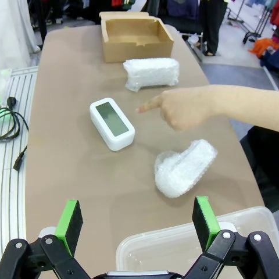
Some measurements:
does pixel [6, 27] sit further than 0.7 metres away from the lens yes
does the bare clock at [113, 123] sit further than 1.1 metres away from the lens no
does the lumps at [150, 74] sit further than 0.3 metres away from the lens yes
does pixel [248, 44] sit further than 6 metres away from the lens no
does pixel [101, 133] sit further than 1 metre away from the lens no
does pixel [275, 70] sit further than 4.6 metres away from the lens no
